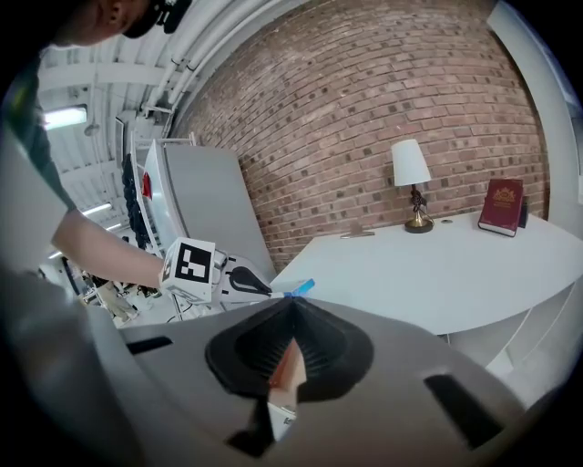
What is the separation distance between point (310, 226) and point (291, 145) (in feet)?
1.705

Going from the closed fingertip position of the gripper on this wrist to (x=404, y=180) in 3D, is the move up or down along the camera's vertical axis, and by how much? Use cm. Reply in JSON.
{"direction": "up", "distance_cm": 24.4}

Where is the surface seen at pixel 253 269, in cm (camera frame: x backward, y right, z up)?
(-27.1, -8.2, -8.4)

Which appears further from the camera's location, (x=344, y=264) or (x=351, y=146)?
(x=351, y=146)

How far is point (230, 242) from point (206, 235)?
150 millimetres

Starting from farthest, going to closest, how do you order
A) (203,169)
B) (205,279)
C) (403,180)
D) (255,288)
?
1. (203,169)
2. (403,180)
3. (255,288)
4. (205,279)

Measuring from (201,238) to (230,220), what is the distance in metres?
0.216

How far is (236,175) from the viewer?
2.872 feet

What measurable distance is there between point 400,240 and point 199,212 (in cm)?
94.4

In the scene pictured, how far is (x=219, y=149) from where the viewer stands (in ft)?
2.513

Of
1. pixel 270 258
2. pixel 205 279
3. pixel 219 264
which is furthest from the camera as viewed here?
pixel 270 258

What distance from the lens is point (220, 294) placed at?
205 mm

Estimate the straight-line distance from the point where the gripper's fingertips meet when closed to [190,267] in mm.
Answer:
140

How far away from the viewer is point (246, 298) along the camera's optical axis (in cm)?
23.2

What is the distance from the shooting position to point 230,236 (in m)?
0.772

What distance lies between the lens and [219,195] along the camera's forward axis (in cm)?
74.9

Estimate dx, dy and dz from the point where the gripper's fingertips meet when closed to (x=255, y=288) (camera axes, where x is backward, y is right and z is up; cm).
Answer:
(-17.0, -7.4, -7.6)

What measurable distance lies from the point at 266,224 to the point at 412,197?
0.932 metres

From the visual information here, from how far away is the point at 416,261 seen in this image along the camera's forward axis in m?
0.334

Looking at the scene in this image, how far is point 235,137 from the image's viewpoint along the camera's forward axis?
3.044ft

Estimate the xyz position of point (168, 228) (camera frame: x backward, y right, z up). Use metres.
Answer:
(-0.564, -0.643, 0.000)

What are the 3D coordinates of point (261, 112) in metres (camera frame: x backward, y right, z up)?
(-0.766, -0.215, 0.790)

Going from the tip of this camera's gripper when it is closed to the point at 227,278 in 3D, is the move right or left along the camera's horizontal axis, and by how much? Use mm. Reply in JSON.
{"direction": "left", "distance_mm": 111}

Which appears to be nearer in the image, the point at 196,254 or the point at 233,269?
the point at 196,254

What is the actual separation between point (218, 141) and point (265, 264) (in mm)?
1149

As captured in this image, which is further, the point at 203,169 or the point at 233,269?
the point at 203,169

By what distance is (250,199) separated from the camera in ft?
3.439
